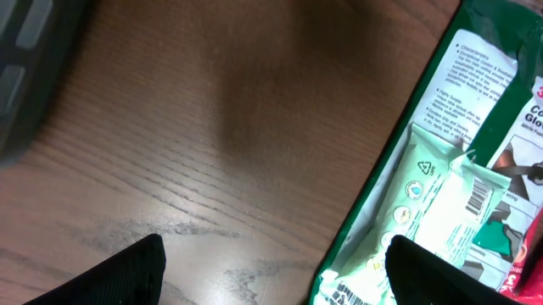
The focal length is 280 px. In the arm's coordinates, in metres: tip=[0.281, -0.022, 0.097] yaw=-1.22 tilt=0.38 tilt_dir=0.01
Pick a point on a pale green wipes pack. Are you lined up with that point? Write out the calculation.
Pale green wipes pack: at (445, 191)
Going straight down, the gripper lands at: (252, 184)
Error right in the image ≈ 0.128 m
Error up in the image ≈ 0.000 m
Image right, in the arm's axes = (cos(yaw), sin(yaw)) = (cos(-1.22), sin(-1.22)) = (0.344, -0.939)
Image up, in the arm's axes = (-sin(yaw), cos(yaw)) = (0.939, 0.344)
Move = error right · image right + error up · image up = 0.128 · (0.344, -0.939) + 0.000 · (0.939, 0.344) = (0.044, -0.120) m
Goal = tip + move = (0.281, -0.022) + (0.044, -0.120) = (0.325, -0.142) m
Distance to move = √(0.044² + (-0.120)²) = 0.128 m
Lined up (within 0.02 m)? 0.128 ≥ 0.02, so no
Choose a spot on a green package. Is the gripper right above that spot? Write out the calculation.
Green package: at (476, 102)
Going straight down, the gripper lands at: (252, 184)
Error right in the image ≈ 0.161 m
Error up in the image ≈ 0.061 m
Image right, in the arm's axes = (cos(yaw), sin(yaw)) = (cos(-1.22), sin(-1.22)) = (0.344, -0.939)
Image up, in the arm's axes = (-sin(yaw), cos(yaw)) = (0.939, 0.344)
Move = error right · image right + error up · image up = 0.161 · (0.344, -0.939) + 0.061 · (0.939, 0.344) = (0.113, -0.130) m
Goal = tip + move = (0.281, -0.022) + (0.113, -0.130) = (0.394, -0.152) m
Distance to move = √(0.113² + (-0.130)²) = 0.172 m
Lined up (within 0.02 m)? 0.172 ≥ 0.02, so no
